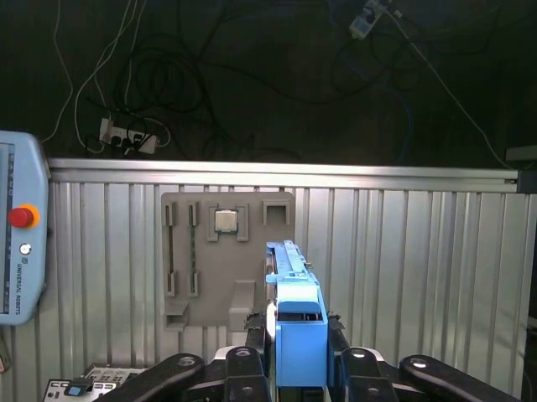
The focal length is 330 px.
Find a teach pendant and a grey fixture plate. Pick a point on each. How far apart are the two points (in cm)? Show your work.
Teach pendant: at (18, 244), depth ≈ 49.1 cm
Grey fixture plate: at (226, 259), depth ≈ 52.6 cm
Gap in the image plane ≈ 30.9 cm
Depth gap = 52.6 - 49.1 = 3.5 cm
Distance = sqrt(gap in the image plane^2 + depth gap^2) = sqrt(30.9^2 + 3.5^2) = 31.1 cm
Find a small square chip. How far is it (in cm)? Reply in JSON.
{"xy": [224, 220], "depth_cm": 50.9}
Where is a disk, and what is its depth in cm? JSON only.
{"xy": [297, 323], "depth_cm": 13.3}
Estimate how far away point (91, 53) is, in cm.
131.7
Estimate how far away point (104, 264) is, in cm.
53.2
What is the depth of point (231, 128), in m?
1.334
